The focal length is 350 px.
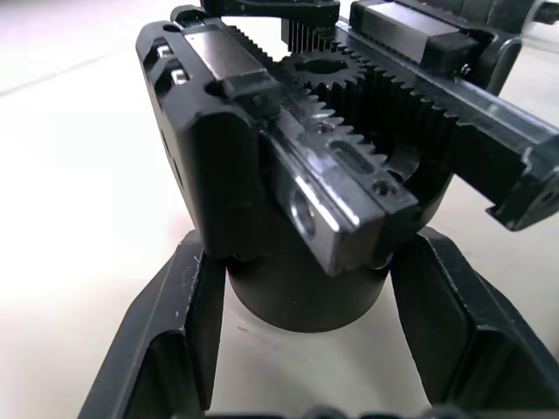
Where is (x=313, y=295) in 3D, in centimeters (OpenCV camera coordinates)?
(0.8, 2.1, 8.3)

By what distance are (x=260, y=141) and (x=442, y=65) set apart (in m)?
0.04

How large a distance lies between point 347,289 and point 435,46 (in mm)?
54

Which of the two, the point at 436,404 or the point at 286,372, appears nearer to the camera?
the point at 436,404

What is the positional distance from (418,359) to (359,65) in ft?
0.20

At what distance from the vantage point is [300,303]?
86 mm

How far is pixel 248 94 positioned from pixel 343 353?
2.84 inches

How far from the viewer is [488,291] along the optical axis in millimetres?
64

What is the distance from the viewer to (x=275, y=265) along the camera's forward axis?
2.96 inches

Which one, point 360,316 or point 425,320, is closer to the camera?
point 425,320

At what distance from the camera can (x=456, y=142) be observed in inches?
2.27

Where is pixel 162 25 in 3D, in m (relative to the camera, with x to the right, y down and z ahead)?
(-0.024, -0.037, 0.071)

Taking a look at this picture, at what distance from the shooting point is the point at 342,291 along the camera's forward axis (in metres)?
0.08

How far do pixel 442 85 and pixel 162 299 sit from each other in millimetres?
63

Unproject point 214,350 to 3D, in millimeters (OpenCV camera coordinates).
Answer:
(-14, 32, 76)

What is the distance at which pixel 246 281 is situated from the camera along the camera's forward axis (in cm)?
8.9

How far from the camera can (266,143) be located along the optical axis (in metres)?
0.06

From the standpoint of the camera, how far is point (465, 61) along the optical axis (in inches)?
2.49

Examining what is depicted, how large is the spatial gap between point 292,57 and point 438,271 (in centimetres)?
5.2

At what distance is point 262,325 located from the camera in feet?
0.32

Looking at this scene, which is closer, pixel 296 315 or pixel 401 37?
pixel 401 37
